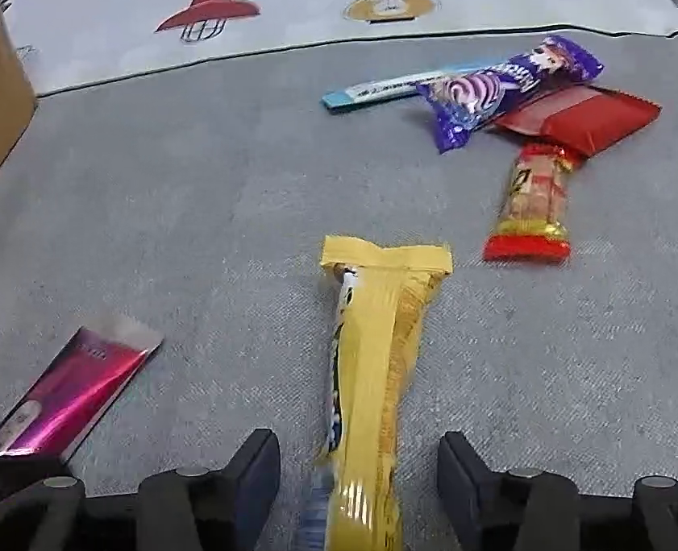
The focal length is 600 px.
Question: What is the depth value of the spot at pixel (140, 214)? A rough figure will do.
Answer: Its depth is about 265 millimeters.

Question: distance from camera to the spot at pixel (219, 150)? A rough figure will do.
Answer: Approximately 294 millimeters.

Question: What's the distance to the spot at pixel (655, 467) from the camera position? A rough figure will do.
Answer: I'd say 145 millimeters.

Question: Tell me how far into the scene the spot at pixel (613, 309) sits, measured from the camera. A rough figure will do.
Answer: 189 millimeters from the camera.

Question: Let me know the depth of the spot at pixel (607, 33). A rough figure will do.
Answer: Approximately 342 millimeters.

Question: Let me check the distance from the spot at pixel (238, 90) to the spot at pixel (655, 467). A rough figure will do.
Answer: Straight line: 290 millimeters.

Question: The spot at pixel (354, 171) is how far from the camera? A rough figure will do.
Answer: The depth is 264 millimeters.

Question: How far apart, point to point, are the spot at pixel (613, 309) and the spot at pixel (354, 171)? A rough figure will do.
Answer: The distance is about 127 millimeters.

